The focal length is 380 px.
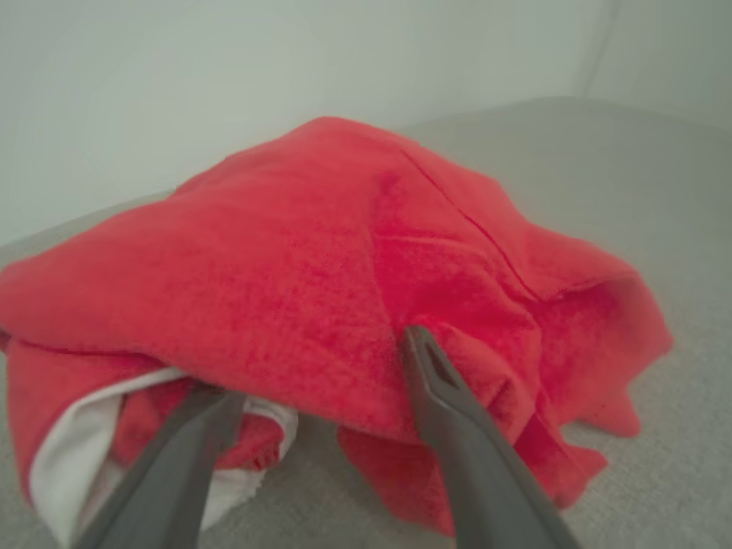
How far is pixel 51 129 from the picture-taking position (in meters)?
0.334

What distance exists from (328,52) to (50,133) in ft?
1.089

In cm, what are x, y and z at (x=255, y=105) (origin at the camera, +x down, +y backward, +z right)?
(-20.9, -46.5, -13.7)

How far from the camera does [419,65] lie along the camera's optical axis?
0.596 meters

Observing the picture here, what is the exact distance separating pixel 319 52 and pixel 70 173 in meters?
0.325

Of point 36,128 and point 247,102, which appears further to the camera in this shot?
point 247,102

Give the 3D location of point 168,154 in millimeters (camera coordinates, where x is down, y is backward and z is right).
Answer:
(-142, -427, -232)

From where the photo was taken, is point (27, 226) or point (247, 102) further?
point (247, 102)

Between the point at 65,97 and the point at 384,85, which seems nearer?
the point at 65,97

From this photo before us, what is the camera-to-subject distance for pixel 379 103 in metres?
0.587

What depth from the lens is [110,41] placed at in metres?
0.335

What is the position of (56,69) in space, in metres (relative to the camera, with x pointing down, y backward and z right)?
(-0.187, -0.315, -0.279)

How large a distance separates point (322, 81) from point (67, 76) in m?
0.292

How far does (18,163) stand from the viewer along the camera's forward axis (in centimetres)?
32.6

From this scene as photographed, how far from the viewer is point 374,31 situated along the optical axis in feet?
1.703

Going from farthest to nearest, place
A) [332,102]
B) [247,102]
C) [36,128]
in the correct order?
[332,102] > [247,102] > [36,128]

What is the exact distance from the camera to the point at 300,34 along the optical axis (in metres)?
0.457

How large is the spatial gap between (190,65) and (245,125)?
9.0 cm

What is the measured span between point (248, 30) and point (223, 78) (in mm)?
58

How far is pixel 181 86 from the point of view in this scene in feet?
1.313

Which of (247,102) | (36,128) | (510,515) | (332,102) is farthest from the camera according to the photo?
(332,102)

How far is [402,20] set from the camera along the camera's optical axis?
537mm

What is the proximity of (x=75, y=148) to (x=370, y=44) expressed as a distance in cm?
38.6
